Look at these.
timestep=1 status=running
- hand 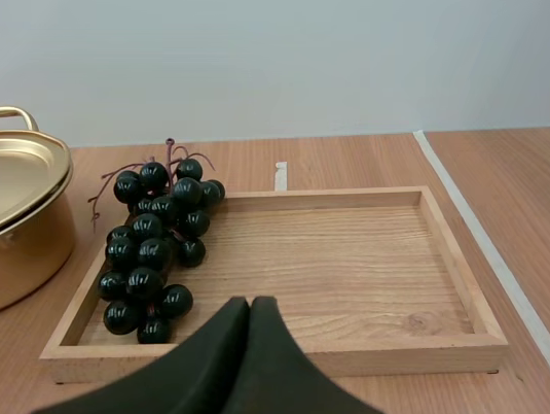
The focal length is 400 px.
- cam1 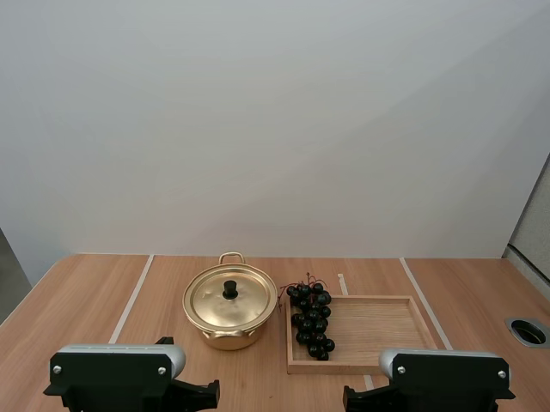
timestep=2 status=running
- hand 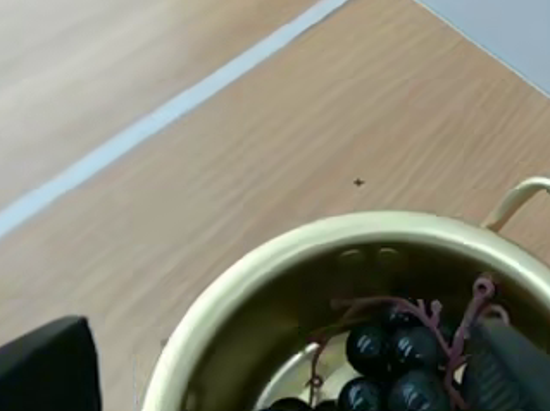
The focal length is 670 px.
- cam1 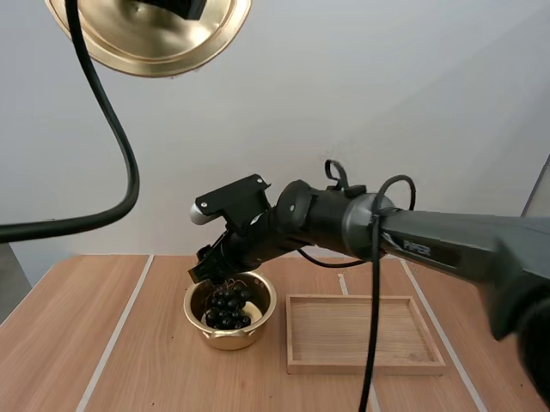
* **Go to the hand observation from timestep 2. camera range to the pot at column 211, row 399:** 244 mm
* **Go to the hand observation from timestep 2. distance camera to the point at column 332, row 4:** 402 mm
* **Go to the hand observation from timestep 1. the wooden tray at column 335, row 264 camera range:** 289 mm
